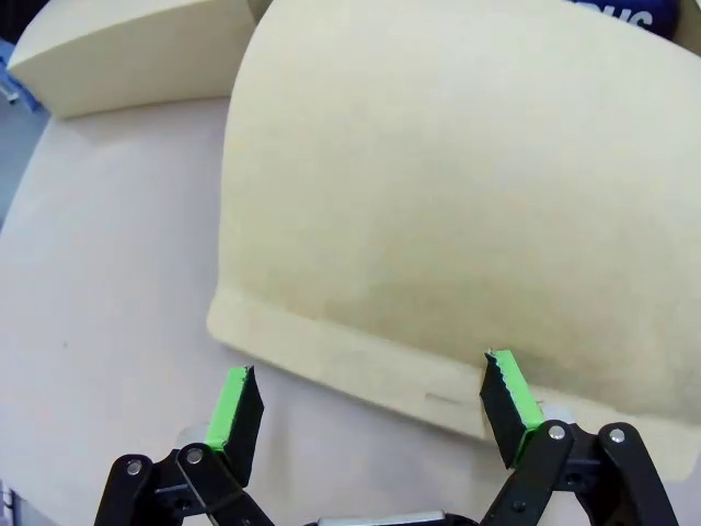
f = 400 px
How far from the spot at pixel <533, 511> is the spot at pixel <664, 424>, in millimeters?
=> I get 91 millimeters.
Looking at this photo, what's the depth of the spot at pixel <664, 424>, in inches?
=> 4.2 inches or so.
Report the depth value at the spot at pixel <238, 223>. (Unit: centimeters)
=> Depth: 16.3 centimeters.
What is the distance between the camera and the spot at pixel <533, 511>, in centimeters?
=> Somewhere near 6.4 centimeters.
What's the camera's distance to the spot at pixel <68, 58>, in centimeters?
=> The spot at pixel <68, 58> sits about 19.5 centimeters away.
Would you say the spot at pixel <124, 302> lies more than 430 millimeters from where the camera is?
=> No
